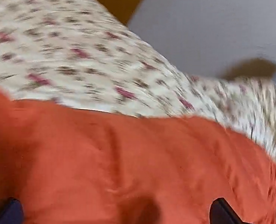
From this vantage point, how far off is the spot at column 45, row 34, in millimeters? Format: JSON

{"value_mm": 343}

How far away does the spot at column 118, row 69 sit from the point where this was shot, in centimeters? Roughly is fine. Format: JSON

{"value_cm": 37}

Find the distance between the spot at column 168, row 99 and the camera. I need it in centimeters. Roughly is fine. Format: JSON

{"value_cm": 38}

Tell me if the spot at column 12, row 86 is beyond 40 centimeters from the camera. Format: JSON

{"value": false}

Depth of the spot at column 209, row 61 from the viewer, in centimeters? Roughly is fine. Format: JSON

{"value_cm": 140}

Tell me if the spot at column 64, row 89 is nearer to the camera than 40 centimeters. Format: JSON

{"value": true}

